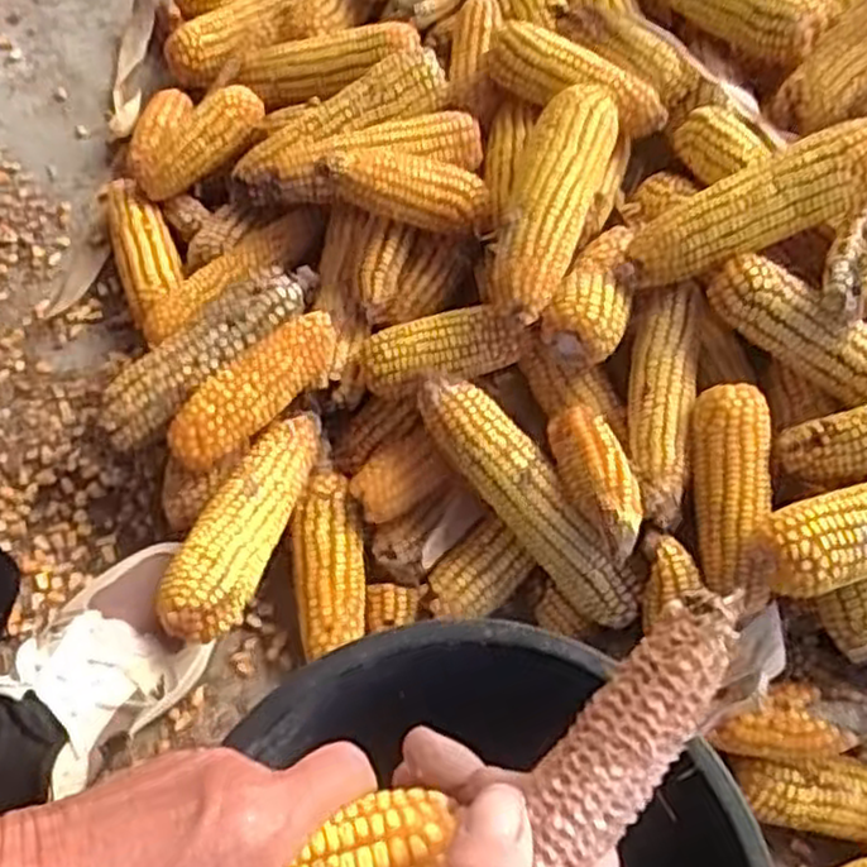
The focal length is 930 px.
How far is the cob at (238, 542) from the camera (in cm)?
57.7
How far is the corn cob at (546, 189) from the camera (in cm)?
61.2
